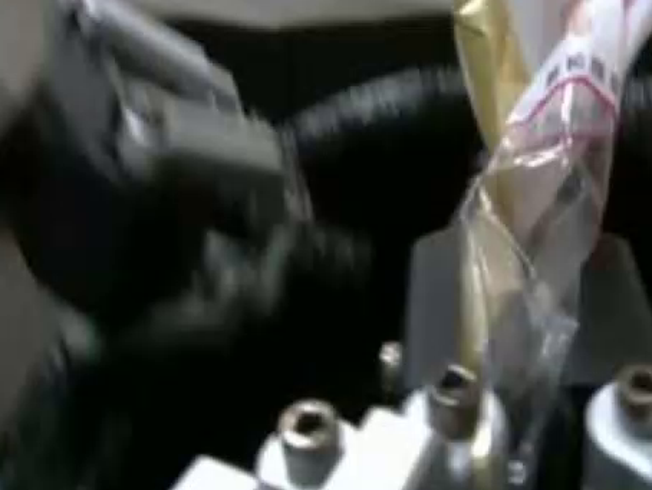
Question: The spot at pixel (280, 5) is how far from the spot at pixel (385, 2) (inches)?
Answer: approx. 3.1 inches

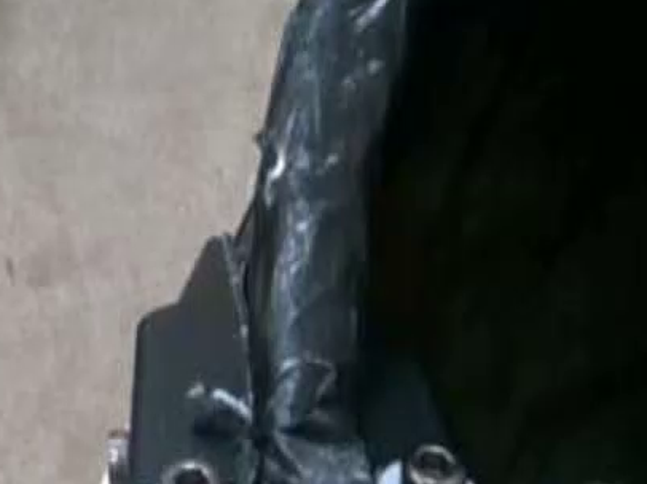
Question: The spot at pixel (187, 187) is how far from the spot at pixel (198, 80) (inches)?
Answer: approx. 3.5 inches

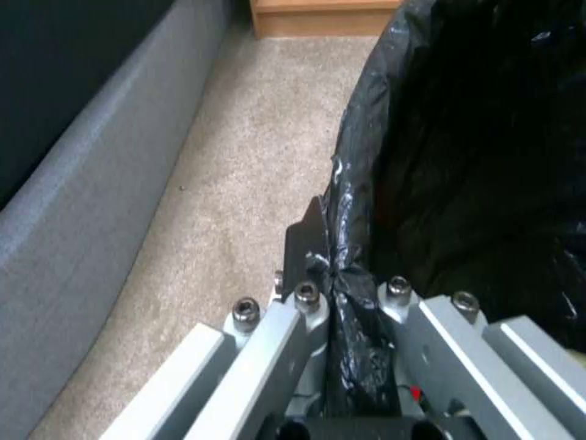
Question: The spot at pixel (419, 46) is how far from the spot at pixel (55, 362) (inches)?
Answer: approx. 19.0 inches

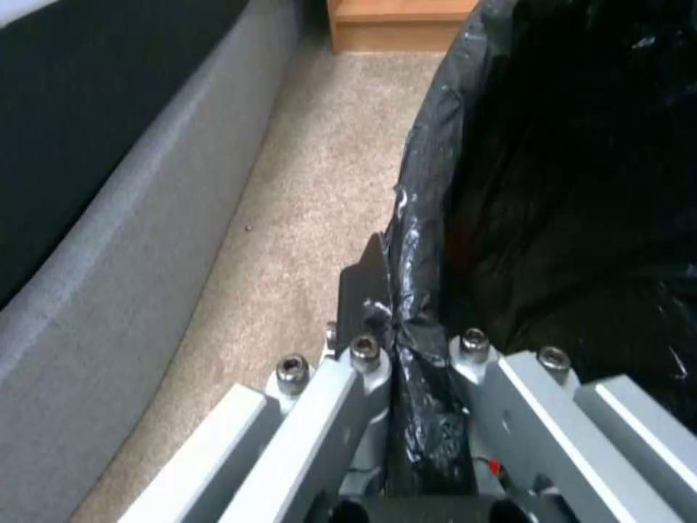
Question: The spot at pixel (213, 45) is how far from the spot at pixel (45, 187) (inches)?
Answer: approx. 10.9 inches

